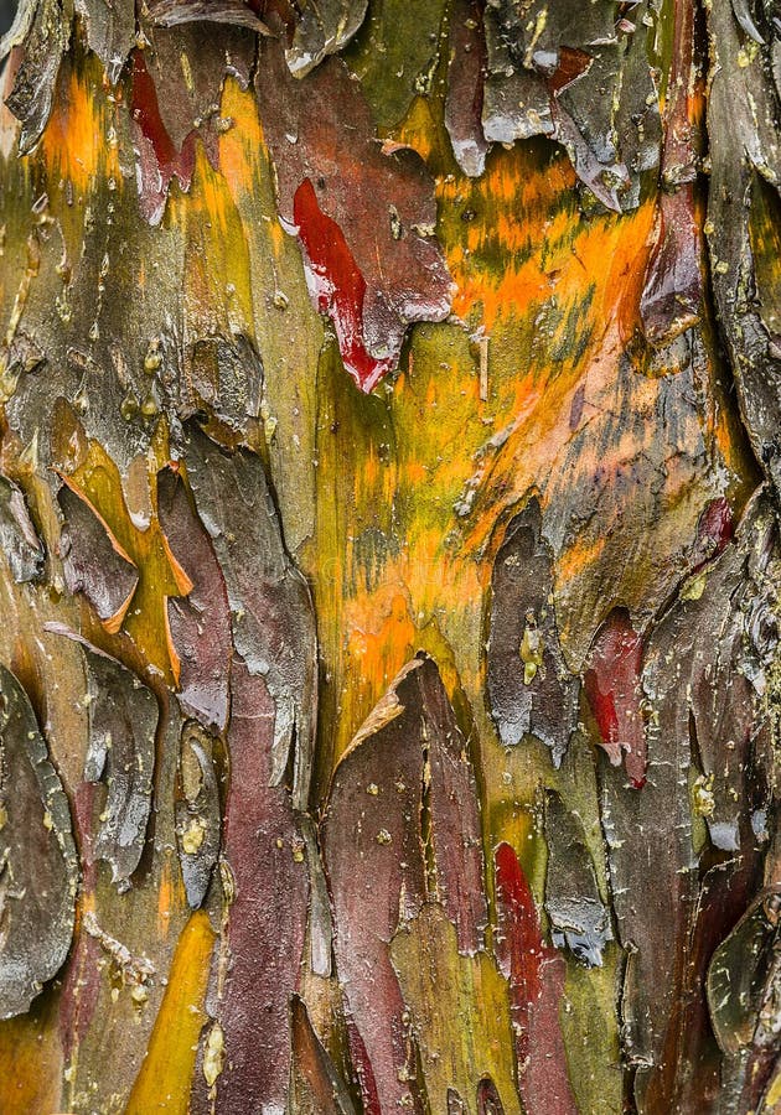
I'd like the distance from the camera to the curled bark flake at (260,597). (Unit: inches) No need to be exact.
13 in
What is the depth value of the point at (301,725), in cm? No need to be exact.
34 cm
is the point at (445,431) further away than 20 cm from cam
yes
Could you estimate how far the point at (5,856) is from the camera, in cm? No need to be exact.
36 cm
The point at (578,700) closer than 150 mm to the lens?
no
